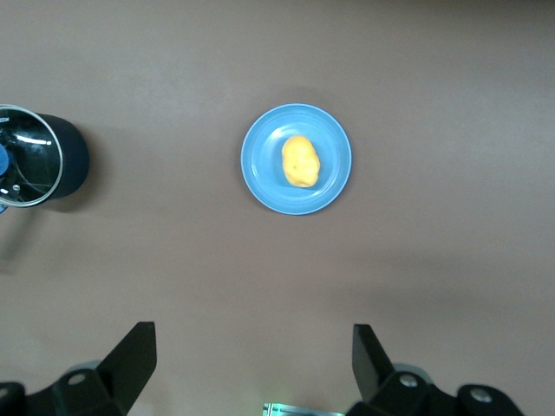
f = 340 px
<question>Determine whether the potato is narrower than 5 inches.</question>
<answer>yep</answer>
